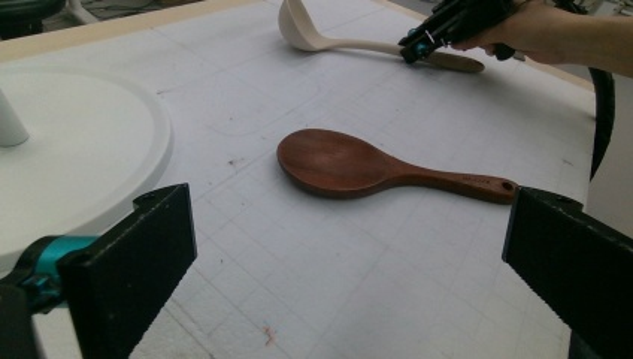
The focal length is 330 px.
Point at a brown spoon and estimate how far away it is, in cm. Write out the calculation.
Location: (333, 163)
Opposite edges: (278, 152), (506, 203)
Size in pixels = √((506 - 278)² + (203 - 152)²) = 234 px
True size ≈ 19.9 cm
Distance = focal length × true size / size in pixels = 330 × 19.9 / 234 = 28.1 cm
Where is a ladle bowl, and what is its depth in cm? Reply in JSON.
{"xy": [297, 27], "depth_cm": 38.1}
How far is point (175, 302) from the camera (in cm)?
18.1
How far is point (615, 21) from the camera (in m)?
0.335
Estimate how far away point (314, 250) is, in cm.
22.0
